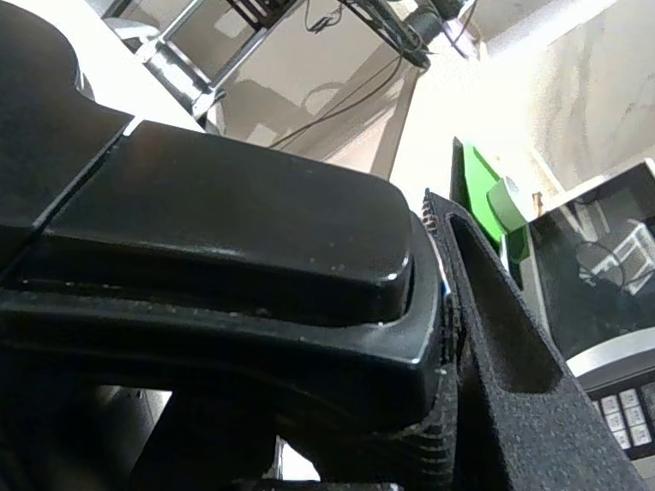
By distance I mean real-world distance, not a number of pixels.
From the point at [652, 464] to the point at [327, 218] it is 565 mm.
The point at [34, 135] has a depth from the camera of 76 mm.
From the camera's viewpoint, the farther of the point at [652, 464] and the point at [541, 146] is the point at [541, 146].
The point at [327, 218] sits 76 mm from the camera.
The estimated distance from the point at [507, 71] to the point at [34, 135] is 1495 mm.
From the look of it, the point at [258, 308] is 67 mm from the camera.
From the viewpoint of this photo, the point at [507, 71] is 1417 mm away.
